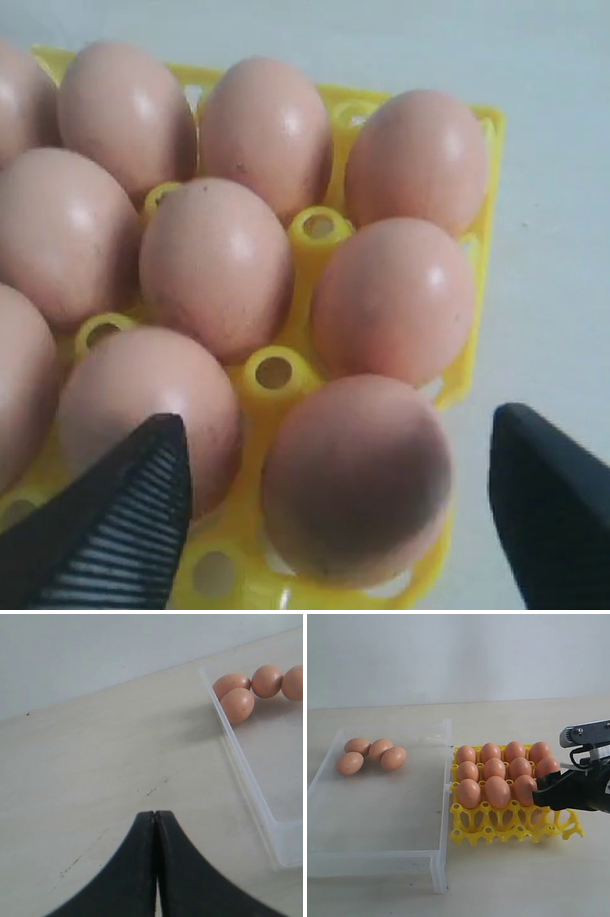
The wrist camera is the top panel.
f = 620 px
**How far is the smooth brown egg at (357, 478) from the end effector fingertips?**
0.008 m

